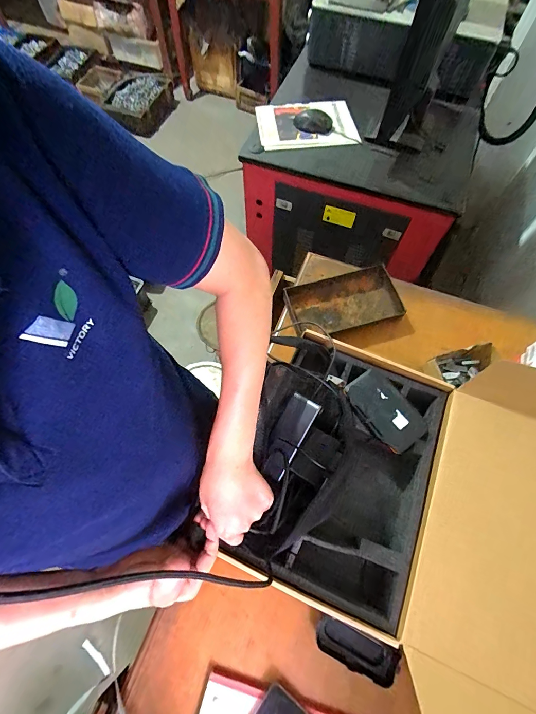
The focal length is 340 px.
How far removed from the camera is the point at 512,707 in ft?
1.167

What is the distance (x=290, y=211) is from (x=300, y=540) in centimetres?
88.5

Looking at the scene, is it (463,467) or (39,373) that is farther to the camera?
(463,467)

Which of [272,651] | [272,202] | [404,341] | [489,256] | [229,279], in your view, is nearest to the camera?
[229,279]

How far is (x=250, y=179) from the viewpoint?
1.018 meters

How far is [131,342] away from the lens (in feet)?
0.940

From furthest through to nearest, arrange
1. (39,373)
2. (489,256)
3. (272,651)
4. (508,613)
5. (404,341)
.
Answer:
1. (489,256)
2. (404,341)
3. (272,651)
4. (508,613)
5. (39,373)

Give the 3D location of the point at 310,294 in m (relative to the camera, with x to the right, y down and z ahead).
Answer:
(0.090, -0.132, 0.711)

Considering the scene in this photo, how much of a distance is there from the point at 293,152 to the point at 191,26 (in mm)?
1999

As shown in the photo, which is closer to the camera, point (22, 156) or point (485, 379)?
point (22, 156)

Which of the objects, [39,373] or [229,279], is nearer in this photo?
[39,373]

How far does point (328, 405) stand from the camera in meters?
0.527

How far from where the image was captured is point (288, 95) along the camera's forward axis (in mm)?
1309

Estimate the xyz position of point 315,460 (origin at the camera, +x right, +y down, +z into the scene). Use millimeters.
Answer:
(65, 143, 463)

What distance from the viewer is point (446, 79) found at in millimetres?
1147

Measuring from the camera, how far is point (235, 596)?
491mm

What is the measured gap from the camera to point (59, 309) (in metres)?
0.221

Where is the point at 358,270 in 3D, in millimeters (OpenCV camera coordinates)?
(193, -185, 718)

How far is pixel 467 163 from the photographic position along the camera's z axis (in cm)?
95.5

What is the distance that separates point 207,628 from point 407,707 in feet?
0.916

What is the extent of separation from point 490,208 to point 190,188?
1.523 metres

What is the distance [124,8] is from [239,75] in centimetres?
71.4

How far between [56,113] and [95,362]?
0.156 meters
